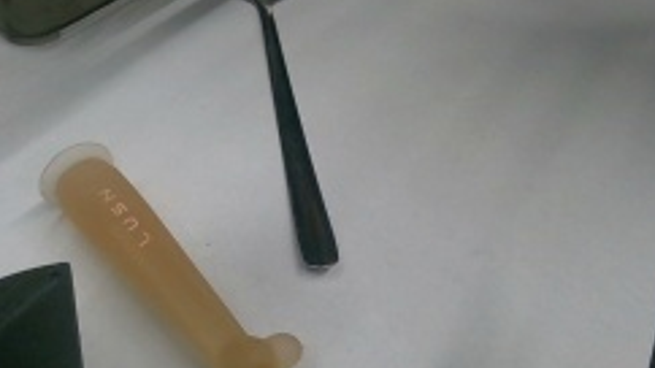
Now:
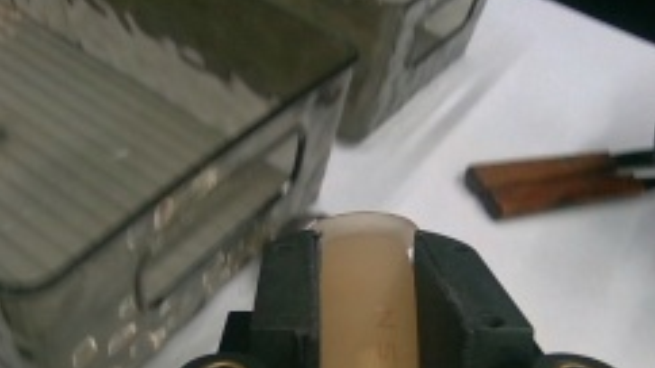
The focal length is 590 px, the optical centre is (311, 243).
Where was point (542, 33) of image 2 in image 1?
out of view
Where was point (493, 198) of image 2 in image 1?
out of view
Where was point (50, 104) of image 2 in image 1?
out of view
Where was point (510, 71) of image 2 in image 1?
out of view
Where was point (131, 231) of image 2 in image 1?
out of view
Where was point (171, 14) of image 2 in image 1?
out of view
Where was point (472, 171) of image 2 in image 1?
out of view
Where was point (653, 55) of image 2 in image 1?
out of view
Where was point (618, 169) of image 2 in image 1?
out of view
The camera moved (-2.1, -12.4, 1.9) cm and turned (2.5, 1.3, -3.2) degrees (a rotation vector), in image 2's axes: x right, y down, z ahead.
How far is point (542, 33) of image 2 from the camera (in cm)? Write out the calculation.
Match in image 1: out of view, so can't triangulate
Depth ≈ 42.9 cm
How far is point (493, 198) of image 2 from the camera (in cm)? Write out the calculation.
Match in image 1: out of view, so can't triangulate
Depth ≈ 28.6 cm
